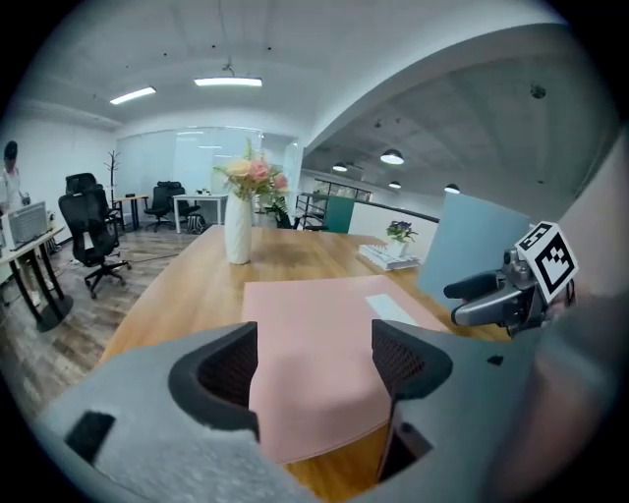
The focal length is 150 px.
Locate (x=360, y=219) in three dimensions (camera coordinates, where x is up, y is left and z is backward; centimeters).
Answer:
(24.2, -37.9, -117.5)

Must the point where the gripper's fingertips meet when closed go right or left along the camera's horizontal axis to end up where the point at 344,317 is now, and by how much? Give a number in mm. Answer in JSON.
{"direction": "right", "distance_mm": 36}

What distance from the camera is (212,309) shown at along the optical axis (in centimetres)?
22.9

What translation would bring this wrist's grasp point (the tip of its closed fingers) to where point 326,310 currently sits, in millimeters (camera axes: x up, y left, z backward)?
(-38, -11, -98)

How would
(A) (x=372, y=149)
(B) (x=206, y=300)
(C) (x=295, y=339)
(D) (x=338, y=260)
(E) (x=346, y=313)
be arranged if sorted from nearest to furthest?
(C) (x=295, y=339)
(E) (x=346, y=313)
(B) (x=206, y=300)
(D) (x=338, y=260)
(A) (x=372, y=149)

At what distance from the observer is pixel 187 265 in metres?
0.33

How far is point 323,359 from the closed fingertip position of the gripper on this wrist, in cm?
7.1

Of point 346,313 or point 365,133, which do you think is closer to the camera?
point 346,313

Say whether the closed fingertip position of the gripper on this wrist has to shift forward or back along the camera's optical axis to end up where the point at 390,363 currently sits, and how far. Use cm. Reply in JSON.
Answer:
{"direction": "back", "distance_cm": 4.6}

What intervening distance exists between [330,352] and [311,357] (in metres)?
0.02

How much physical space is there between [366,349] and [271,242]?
0.52m

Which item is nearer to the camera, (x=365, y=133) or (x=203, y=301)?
(x=203, y=301)

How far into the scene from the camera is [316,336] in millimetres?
164

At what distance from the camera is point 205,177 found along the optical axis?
114.66 inches

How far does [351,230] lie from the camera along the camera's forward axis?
129.2 cm

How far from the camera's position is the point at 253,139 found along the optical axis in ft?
9.63

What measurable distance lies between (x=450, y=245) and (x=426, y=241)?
0.35 metres

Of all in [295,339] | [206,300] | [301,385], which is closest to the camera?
[301,385]

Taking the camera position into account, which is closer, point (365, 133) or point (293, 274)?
point (293, 274)

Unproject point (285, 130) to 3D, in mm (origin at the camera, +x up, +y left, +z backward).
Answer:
(2924, 701, -3024)

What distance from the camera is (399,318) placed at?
0.21m

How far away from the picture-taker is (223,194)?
3.16 meters

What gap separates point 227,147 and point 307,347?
421.7 cm

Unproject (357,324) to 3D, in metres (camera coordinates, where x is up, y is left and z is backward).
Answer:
(-0.107, -0.061, -0.190)

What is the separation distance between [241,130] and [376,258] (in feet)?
13.59

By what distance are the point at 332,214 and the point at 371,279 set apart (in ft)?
5.02

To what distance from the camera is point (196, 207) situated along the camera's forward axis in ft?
9.12
